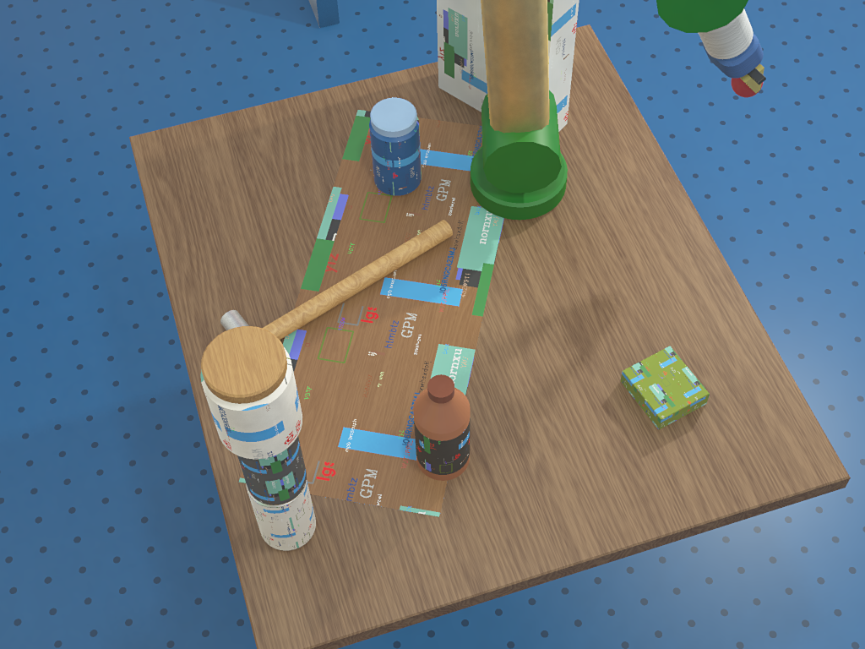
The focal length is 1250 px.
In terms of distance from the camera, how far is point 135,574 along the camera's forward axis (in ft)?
6.964

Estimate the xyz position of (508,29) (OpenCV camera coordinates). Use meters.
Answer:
(0.090, -0.348, 1.473)

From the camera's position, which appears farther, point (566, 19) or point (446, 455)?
point (566, 19)

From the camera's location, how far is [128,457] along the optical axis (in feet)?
7.382

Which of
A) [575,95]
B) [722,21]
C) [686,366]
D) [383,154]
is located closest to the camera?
[722,21]

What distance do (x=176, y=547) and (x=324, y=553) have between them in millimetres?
775

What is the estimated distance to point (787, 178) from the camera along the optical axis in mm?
2587

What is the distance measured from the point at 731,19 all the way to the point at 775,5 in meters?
1.598

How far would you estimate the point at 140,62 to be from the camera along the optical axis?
2820 millimetres

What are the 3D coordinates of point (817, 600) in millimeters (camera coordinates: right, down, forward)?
(639, 458, 2071)

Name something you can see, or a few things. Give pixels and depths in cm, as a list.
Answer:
- bottle (442, 429): 140.4 cm
- jar (395, 146): 166.3 cm

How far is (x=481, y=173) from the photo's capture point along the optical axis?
1.728 meters

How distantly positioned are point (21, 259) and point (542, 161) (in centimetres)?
130.9

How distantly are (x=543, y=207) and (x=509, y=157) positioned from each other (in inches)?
4.33

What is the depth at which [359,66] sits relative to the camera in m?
2.799

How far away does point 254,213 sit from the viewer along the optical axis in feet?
5.716

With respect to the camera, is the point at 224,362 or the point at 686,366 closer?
the point at 224,362

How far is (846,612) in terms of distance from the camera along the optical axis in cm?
205.8
